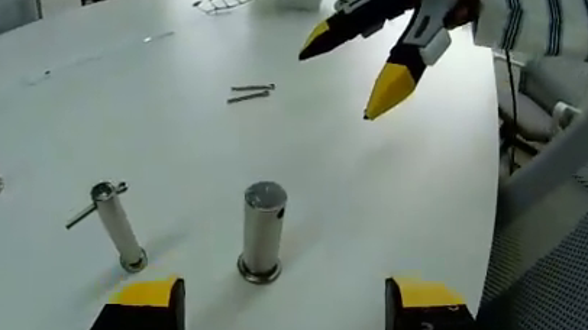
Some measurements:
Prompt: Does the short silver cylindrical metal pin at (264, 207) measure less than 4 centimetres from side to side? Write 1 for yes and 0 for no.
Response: 1

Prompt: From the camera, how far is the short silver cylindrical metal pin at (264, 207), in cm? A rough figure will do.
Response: about 13 centimetres

